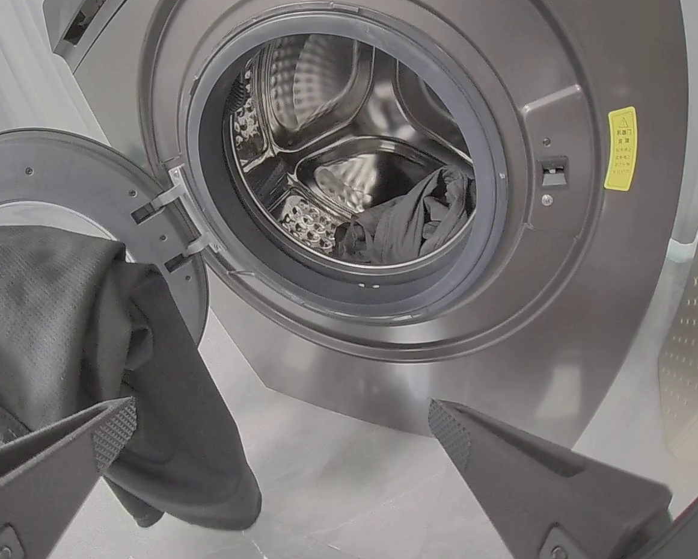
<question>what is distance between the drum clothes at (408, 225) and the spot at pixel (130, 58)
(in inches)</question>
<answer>They're about 16.2 inches apart.</answer>
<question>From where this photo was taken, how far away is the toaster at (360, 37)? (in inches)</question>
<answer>I don't see any toaster in this image.</answer>
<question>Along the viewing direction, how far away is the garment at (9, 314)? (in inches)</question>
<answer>3.3 inches, roughly.</answer>
